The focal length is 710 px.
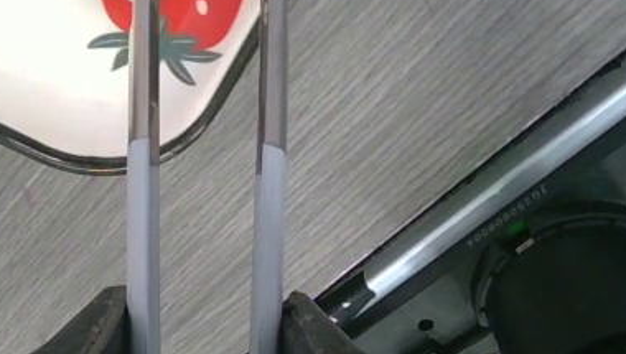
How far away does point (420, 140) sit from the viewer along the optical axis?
25.2 cm

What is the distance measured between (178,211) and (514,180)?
0.120 metres

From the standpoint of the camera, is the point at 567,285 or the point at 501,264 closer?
the point at 567,285

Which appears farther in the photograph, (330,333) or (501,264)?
(501,264)

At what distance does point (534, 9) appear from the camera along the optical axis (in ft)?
0.759

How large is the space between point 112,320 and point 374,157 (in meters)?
0.148

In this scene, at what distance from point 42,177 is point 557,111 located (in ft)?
0.589

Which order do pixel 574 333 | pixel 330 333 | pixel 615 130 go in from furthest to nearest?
pixel 615 130, pixel 574 333, pixel 330 333

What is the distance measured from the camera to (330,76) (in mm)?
238

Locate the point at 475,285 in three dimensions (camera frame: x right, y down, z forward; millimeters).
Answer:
(59, 40, 271)

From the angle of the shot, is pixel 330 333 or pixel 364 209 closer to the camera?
pixel 330 333

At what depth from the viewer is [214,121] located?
24.2cm

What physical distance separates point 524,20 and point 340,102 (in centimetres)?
6.1

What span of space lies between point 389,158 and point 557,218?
0.197 ft

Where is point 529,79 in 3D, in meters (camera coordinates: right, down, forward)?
(0.069, -0.031, 0.243)

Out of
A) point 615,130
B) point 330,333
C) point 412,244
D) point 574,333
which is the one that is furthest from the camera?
point 412,244

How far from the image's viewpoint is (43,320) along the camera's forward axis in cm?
28.4

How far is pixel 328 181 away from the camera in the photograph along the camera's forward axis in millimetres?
258

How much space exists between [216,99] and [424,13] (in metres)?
0.069

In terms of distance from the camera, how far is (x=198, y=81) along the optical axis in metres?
0.222

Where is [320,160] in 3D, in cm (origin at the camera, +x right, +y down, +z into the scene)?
(0.2, -0.6, 25.4)

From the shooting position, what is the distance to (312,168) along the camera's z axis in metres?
0.255

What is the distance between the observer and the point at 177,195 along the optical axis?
257mm
